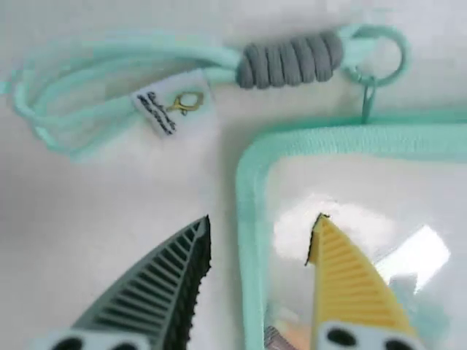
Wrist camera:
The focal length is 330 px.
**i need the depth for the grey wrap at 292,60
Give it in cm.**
Approximately 13.6 cm.

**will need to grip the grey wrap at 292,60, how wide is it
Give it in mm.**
Approximately 19 mm.

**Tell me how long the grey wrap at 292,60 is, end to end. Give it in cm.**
Approximately 4.3 cm.

